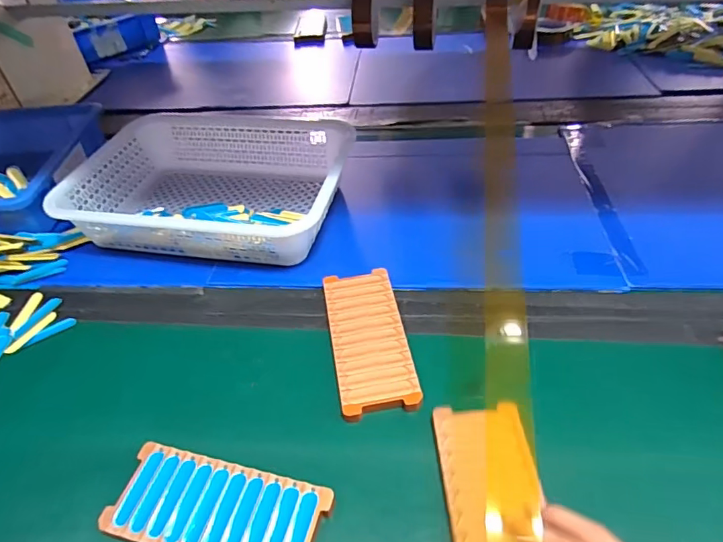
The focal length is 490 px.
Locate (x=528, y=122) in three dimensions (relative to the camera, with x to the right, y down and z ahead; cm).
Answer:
(28.5, -25.4, 83.1)

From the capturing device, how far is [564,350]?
1.598 ft

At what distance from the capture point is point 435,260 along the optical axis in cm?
59.9

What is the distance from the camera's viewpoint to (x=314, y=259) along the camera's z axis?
610 millimetres

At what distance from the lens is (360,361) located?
1.577 ft

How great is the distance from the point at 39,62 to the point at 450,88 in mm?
830

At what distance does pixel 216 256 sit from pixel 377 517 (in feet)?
1.196

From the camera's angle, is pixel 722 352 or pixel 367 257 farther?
pixel 367 257

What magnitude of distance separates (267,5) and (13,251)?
4.333ft

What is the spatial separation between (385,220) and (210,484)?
39.4cm

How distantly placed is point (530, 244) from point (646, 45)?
28.65 inches

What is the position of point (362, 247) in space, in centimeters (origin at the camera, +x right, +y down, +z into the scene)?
(0.1, -3.0, 62.8)

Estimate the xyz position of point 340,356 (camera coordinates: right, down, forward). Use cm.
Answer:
(-2.1, 8.5, 48.6)

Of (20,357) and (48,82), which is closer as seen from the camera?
(20,357)

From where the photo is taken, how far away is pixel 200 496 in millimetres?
397

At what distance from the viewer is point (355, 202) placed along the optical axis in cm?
69.6

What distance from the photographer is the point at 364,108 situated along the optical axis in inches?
36.44

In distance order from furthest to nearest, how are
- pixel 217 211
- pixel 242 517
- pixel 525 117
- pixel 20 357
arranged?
1. pixel 525 117
2. pixel 217 211
3. pixel 20 357
4. pixel 242 517

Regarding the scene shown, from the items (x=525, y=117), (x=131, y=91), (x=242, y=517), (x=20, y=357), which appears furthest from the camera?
(x=131, y=91)

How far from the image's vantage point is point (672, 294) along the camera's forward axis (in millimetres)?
537

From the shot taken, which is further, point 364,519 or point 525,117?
point 525,117

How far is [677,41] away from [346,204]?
0.828 meters

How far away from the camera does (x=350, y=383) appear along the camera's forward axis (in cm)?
46.5
